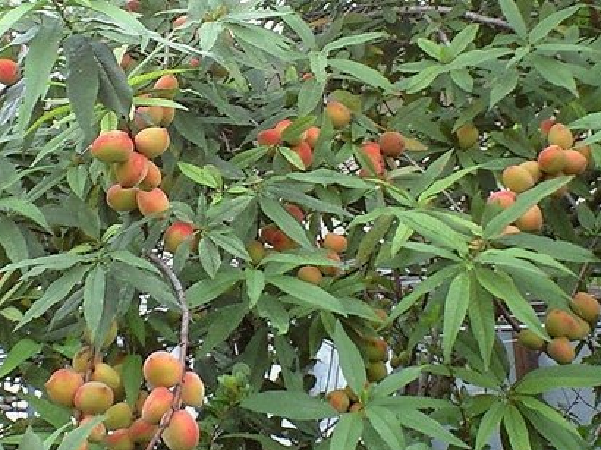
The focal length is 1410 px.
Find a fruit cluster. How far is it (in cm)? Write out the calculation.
Location: (123, 417)
Edges: (46, 389), (200, 406)
Size in pixels = sqrt((200 - 46)^2 + (406 - 389)^2) = 155 px
Actual size: about 15.1 cm
Depth = focal length * actual size / size in pixels = 1410 * 15.1 / 155 = 137.4 cm
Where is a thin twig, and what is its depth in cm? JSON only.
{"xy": [175, 390], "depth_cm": 130.2}
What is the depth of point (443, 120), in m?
1.860
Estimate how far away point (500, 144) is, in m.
1.820
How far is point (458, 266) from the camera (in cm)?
143.6
